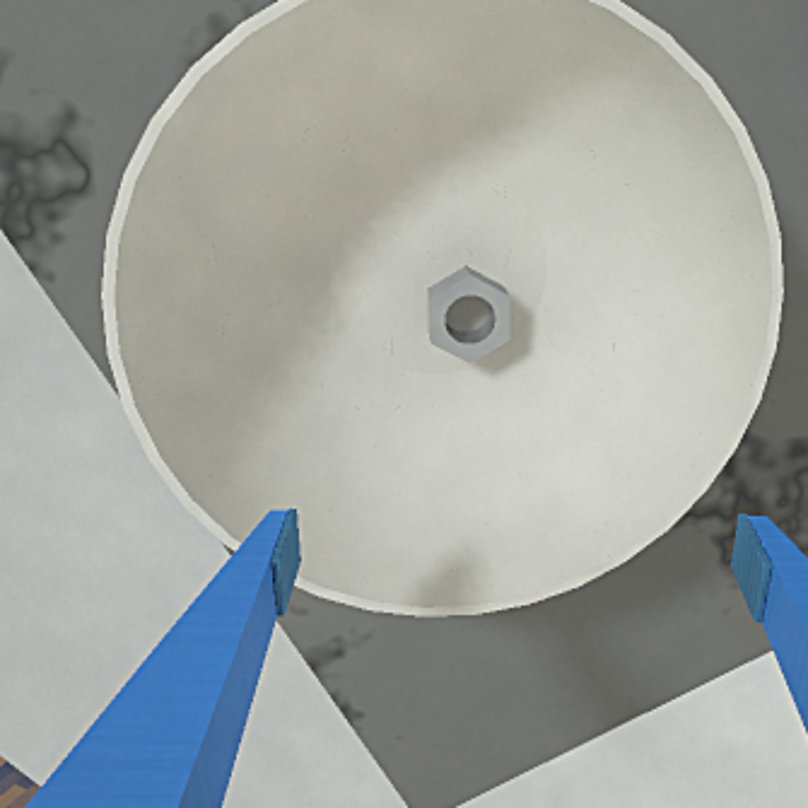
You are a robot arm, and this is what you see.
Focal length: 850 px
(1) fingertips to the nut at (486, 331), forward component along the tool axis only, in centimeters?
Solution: 9.6 cm.
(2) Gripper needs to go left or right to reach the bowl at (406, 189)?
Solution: Left.
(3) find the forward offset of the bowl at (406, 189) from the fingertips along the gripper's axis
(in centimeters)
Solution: 10.7 cm.
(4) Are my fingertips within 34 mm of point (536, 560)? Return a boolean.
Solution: False
